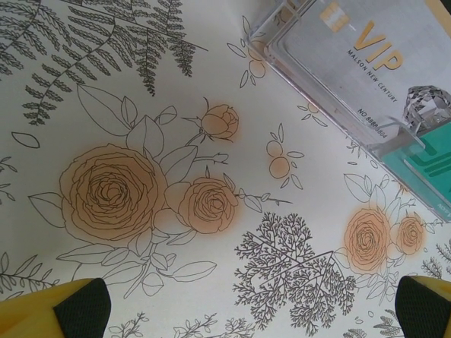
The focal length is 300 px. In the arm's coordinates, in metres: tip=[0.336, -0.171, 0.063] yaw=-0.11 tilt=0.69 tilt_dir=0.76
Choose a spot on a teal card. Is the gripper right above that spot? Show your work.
Teal card: at (449, 170)
Going straight down, the gripper lands at: (201, 263)
Error right in the picture ≈ 0.152 m
Error up in the picture ≈ 0.046 m
Picture right, in the arm's axes = (cos(yaw), sin(yaw)) = (cos(-0.11), sin(-0.11)) = (0.994, -0.110)
Picture up, in the arm's axes = (-sin(yaw), cos(yaw)) = (0.110, 0.994)
Move = error right × picture right + error up × picture up = 0.152 × (0.994, -0.110) + 0.046 × (0.110, 0.994) = (0.156, 0.029) m
Target = tip + move = (0.336, -0.171) + (0.156, 0.029) = (0.492, -0.142) m
Distance to move = √(0.156² + 0.029²) = 0.159 m
Lined up (within 0.02 m)? 0.159 ≥ 0.02, so no
